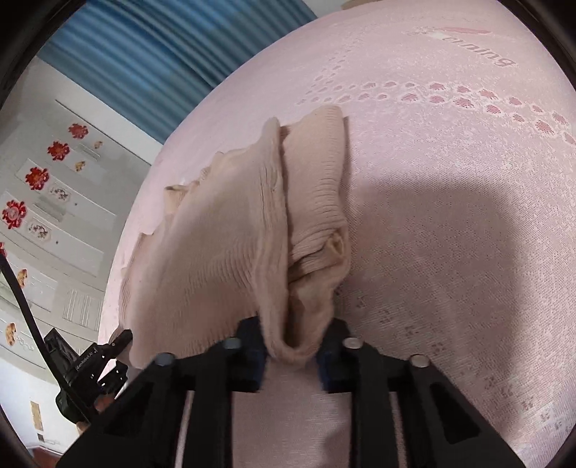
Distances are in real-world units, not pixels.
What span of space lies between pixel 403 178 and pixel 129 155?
8.660 ft

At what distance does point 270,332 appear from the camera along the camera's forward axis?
3.63 inches

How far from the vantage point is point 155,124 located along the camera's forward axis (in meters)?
1.621

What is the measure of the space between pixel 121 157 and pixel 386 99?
8.312ft

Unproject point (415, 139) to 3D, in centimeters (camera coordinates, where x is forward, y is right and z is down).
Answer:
(13.1, 9.0, -7.8)

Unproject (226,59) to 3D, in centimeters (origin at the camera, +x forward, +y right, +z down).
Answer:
(129.1, -53.7, -152.7)

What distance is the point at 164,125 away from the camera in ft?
5.460

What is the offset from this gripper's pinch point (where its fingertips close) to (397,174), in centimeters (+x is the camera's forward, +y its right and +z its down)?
(0.1, 6.9, -8.3)

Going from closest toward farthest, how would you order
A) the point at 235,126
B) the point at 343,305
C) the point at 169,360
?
the point at 169,360 < the point at 343,305 < the point at 235,126

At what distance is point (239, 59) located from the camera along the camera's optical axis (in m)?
1.316

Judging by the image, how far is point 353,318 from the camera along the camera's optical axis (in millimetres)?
110

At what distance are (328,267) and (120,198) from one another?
220.8 cm

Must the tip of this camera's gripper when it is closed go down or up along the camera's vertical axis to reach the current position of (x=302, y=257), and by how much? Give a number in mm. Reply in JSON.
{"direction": "up", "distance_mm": 30}

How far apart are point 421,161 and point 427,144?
0.058ft

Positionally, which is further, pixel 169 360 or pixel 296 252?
pixel 296 252

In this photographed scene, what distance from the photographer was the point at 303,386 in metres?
0.103

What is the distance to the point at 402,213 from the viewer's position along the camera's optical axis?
0.118 meters

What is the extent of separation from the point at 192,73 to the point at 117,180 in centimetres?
120.7

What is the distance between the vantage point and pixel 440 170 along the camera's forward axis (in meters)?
0.112

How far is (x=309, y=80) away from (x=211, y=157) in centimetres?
21.8

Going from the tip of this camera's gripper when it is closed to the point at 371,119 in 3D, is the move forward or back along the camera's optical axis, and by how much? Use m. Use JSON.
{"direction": "forward", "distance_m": 0.036}

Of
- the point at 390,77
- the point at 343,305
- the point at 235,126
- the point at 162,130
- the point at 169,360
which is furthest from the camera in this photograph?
the point at 162,130

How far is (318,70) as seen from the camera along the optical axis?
0.286m

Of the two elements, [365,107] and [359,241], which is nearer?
[359,241]

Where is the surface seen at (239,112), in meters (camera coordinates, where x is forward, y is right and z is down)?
(0.405, -0.113, -0.284)

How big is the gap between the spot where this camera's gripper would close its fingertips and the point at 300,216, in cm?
5.3

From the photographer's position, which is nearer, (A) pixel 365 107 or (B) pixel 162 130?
(A) pixel 365 107
